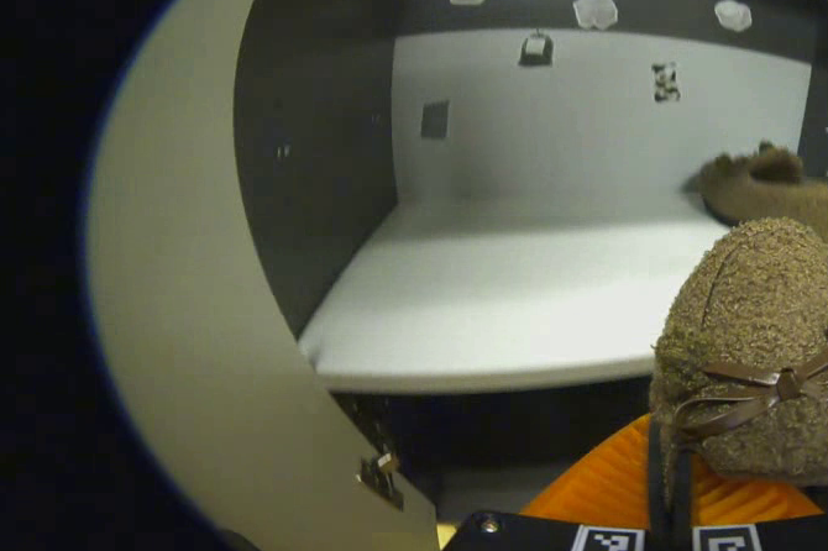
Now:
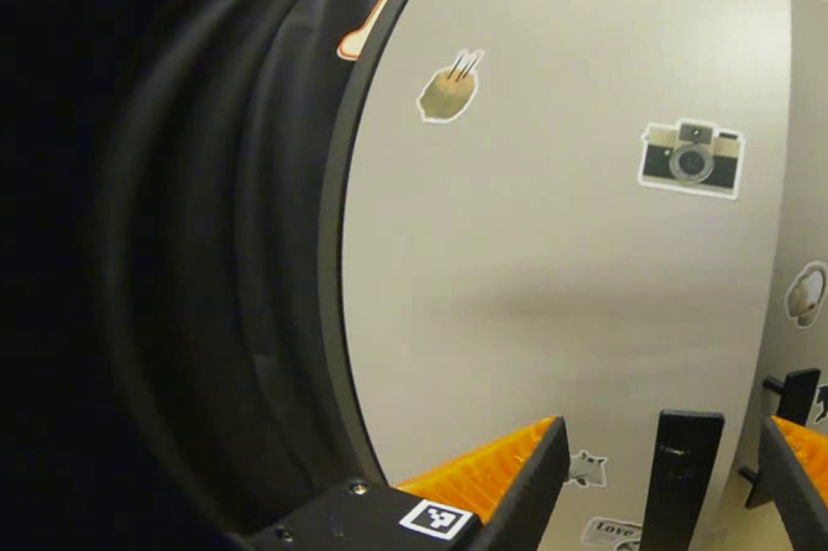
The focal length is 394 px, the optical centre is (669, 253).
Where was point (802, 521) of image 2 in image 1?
on the gripper
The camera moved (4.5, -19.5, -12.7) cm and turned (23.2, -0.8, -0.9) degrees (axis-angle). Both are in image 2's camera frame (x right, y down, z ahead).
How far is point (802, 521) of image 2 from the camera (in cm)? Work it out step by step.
Same point in image 1: it moves with the camera, so can't triangulate
Estimated depth ≈ 8.0 cm
